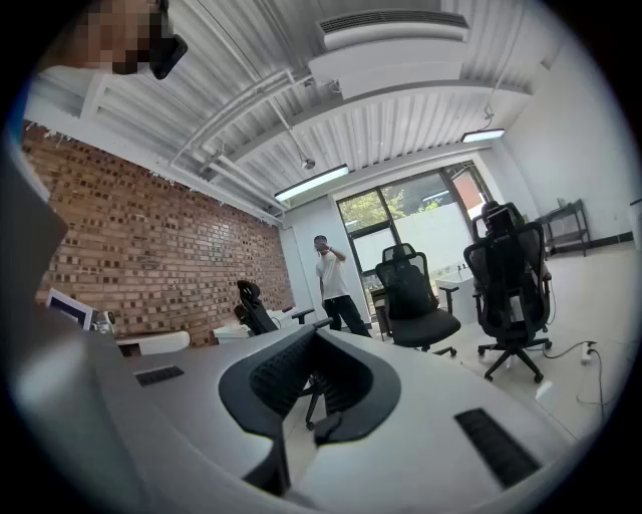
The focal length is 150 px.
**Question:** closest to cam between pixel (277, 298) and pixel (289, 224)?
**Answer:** pixel (277, 298)

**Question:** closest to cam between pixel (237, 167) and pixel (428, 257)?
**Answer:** pixel (237, 167)

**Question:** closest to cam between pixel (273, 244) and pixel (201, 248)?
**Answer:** pixel (201, 248)

